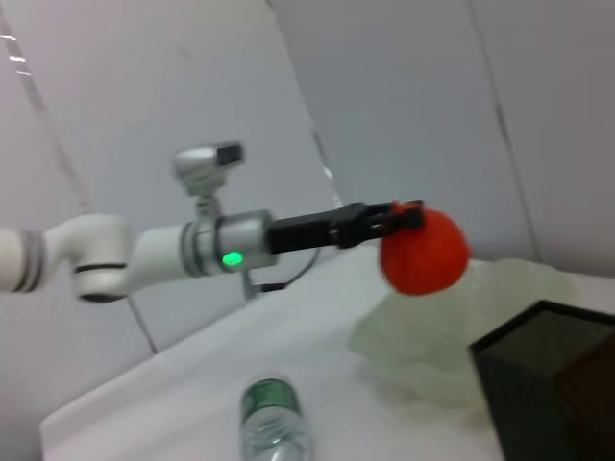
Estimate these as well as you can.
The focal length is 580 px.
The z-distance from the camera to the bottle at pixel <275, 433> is twenty inches.
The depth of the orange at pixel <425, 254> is twenty inches.
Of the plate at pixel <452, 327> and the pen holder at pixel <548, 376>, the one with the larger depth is the plate.
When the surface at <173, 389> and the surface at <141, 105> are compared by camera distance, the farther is the surface at <141, 105>.
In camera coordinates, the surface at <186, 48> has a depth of thirty-seven inches.
